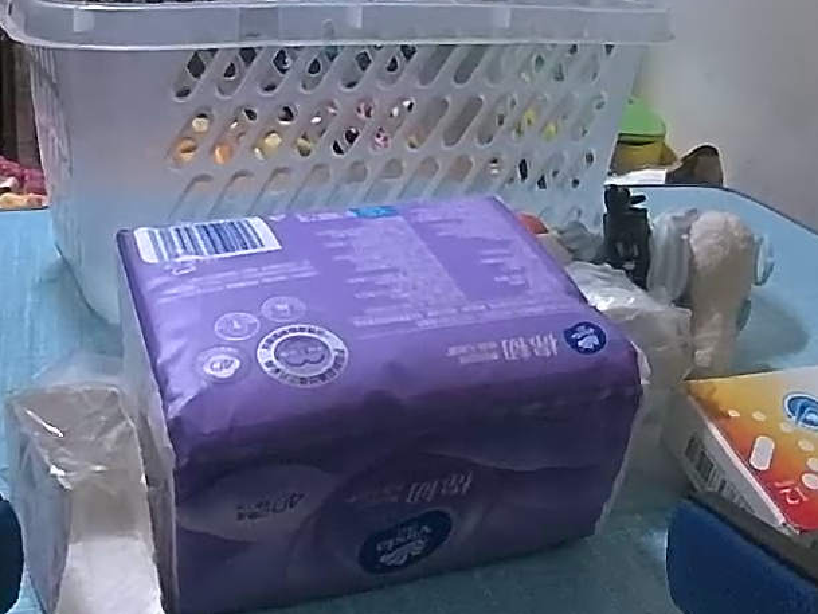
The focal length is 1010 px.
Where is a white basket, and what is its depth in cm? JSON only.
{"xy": [190, 93], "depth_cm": 34.6}
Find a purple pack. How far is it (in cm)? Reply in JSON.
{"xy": [368, 397], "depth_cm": 22.2}
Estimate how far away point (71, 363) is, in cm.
36.2
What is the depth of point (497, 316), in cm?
24.4
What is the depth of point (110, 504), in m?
0.225
